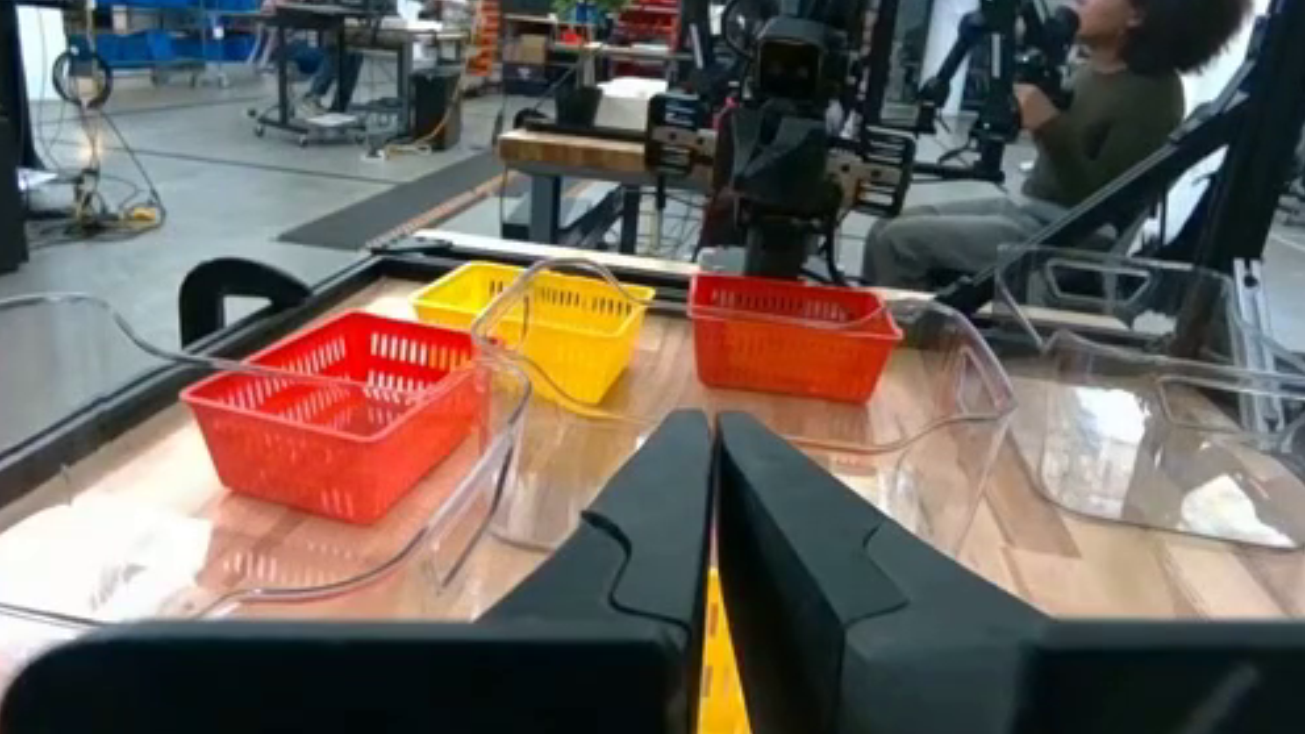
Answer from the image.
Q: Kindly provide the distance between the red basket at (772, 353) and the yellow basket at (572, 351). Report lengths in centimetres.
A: 15.1 cm.
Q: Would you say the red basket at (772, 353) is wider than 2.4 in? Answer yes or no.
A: Yes.
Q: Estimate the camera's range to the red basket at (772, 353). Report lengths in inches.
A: 25.1 in.
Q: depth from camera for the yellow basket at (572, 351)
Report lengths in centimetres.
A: 59.6 cm.
